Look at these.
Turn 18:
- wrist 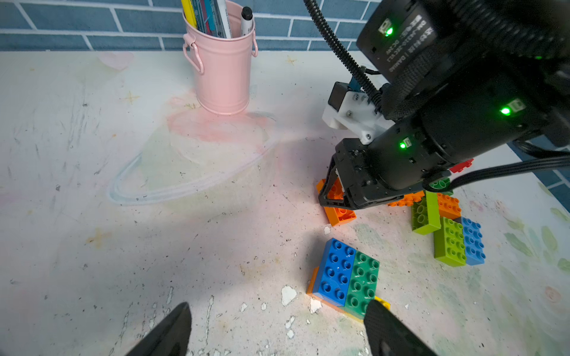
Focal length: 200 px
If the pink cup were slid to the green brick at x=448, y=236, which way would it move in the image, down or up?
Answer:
down
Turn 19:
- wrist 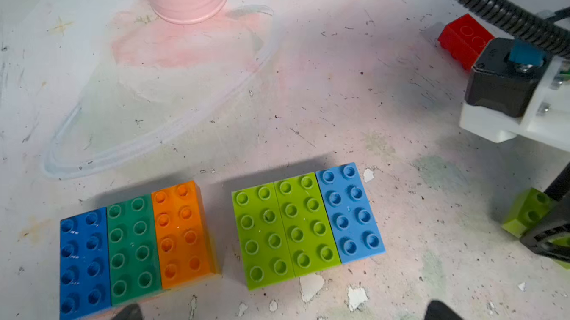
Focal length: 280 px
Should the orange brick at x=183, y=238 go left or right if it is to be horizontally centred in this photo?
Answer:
right
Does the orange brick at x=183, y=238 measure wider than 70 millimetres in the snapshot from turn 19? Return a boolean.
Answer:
false
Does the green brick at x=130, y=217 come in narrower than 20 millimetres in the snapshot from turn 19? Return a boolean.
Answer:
false
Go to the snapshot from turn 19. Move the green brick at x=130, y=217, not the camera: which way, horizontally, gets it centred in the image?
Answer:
right
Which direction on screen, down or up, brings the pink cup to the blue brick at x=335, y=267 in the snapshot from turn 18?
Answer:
down
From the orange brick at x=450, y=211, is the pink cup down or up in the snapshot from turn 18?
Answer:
up
